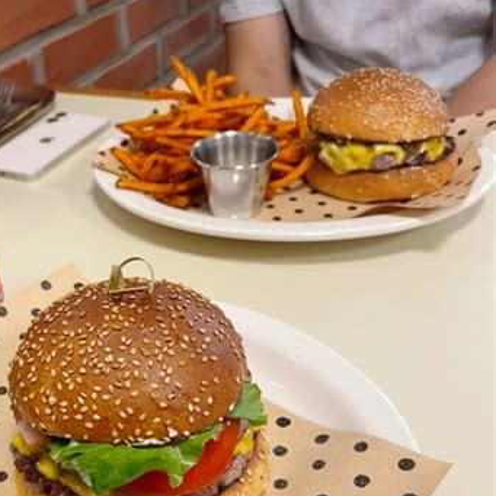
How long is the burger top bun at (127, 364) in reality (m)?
I make the burger top bun at (127, 364) about 0.104 metres.

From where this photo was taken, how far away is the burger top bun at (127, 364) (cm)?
It's about 52.1 centimetres away.

